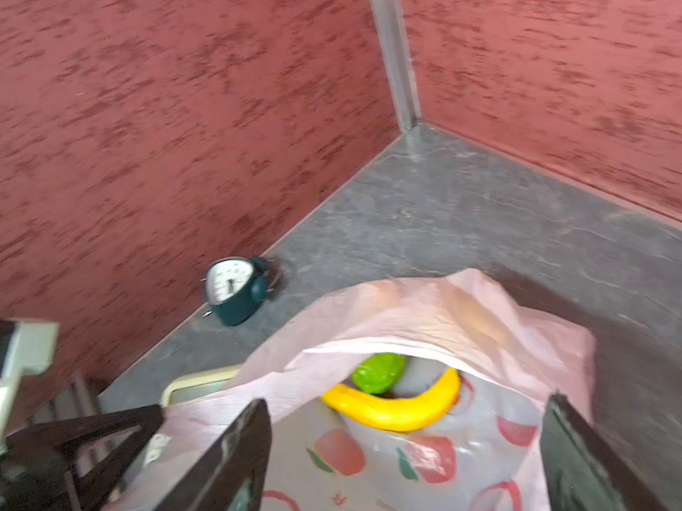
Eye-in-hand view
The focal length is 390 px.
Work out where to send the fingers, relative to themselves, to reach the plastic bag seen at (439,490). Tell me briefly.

Approximately 0.044 m right, 0.351 m down and 0.175 m forward.

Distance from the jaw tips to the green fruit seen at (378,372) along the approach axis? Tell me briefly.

About 0.268 m along the axis.

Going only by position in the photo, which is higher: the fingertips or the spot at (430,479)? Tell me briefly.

The fingertips are higher in the photo.

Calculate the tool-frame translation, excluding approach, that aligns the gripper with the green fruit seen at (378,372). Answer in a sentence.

Aligning the claw with the green fruit seen at (378,372) in the end effector's frame takes 0.022 m left and 0.294 m down.

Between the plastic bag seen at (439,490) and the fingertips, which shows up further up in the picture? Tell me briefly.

The fingertips are further up in the picture.

